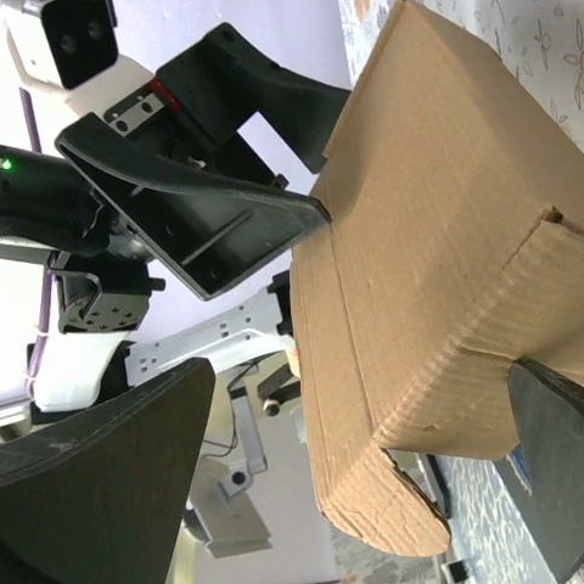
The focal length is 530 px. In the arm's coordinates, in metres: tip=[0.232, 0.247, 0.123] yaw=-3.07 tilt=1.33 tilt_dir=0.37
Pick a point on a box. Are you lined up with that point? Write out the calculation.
Box: at (486, 260)
Where the gripper would land if it went straight down: (419, 347)
Error right in the image ≈ -0.011 m (measured parallel to the ground, though from here the point appears right of the landing spot)
Error up in the image ≈ 0.025 m
Image right, in the arm's axes = (cos(yaw), sin(yaw)) = (cos(-3.07), sin(-3.07)) = (-0.997, -0.072)
Image up, in the arm's axes = (-sin(yaw), cos(yaw)) = (0.072, -0.997)
Move = error right * image right + error up * image up = -0.011 * (-0.997, -0.072) + 0.025 * (0.072, -0.997) = (0.013, -0.024) m
Goal = tip + move = (0.232, 0.247) + (0.013, -0.024) = (0.245, 0.223) m
Length of the move = sqrt(0.013^2 + (-0.024)^2) = 0.027 m
Lined up (within 0.02 m)? 0.027 >= 0.02, so no
